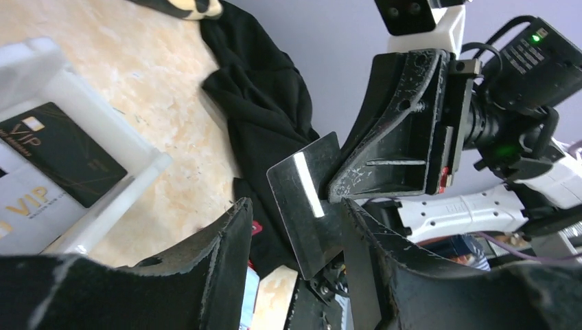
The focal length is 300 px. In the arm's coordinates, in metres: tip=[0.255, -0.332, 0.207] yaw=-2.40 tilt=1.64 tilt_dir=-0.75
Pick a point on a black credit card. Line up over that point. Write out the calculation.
Black credit card: pixel (41, 133)
Where the gripper would land: (114, 302)
Error right in the picture ≈ -0.113 m
Error up in the picture ≈ 0.091 m
Picture right, in the arm's axes = (cos(yaw), sin(yaw)) = (cos(-2.40), sin(-2.40)) = (-0.737, -0.675)
Picture up, in the arm's axes = (-sin(yaw), cos(yaw)) = (0.675, -0.737)
Move = error right · picture right + error up · picture up = -0.113 · (-0.737, -0.675) + 0.091 · (0.675, -0.737) = (0.145, 0.009) m
Target = tip + move = (0.255, -0.332) + (0.145, 0.009) = (0.400, -0.323) m
Length of the move = √(0.145² + 0.009²) = 0.145 m
Already lined up (within 0.02 m)? 0.145 ≥ 0.02, so no
